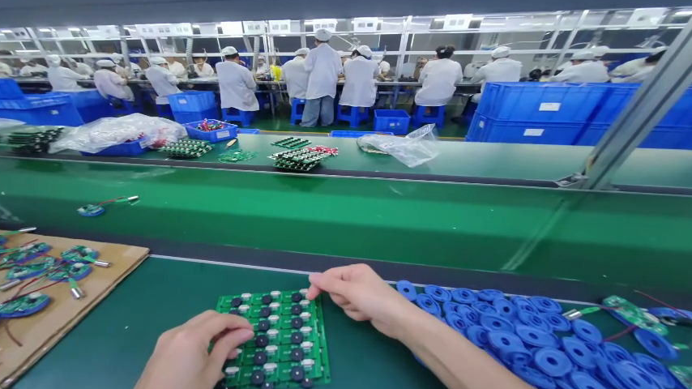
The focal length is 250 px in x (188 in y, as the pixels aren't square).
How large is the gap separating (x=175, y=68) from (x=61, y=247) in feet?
17.908

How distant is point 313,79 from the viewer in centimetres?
279.0

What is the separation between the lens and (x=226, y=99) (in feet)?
9.828

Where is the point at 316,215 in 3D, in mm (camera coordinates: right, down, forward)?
(-62, 54, 518)

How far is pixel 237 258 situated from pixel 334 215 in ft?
0.676

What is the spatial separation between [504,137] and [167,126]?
7.131 ft

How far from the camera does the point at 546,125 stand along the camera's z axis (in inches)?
73.03

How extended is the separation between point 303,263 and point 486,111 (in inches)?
83.57

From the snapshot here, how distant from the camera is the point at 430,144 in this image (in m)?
0.764

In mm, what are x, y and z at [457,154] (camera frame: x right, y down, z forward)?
(362, -178, 854)

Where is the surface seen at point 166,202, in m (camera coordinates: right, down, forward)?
(-0.408, 0.025, 0.542)

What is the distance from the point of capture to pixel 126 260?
0.366m

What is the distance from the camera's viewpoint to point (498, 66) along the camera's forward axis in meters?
2.718

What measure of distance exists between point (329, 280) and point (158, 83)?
4604 mm

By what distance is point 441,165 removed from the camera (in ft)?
2.620

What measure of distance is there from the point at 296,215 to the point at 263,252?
5.19 inches

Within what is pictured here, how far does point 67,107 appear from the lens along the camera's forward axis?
215.2cm

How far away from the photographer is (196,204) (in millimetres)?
543
